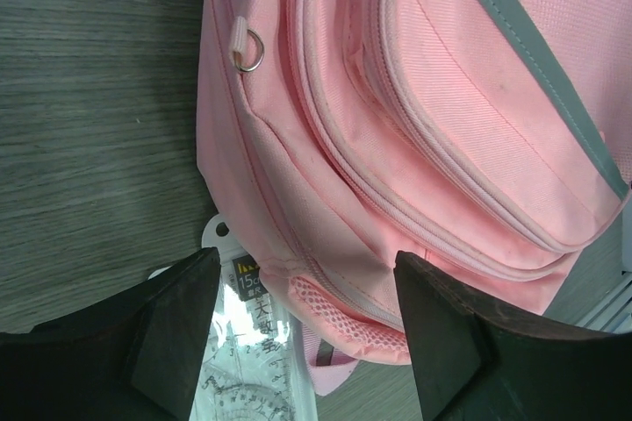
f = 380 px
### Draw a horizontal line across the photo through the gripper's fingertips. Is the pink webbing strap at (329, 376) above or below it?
Below

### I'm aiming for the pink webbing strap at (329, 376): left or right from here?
Right

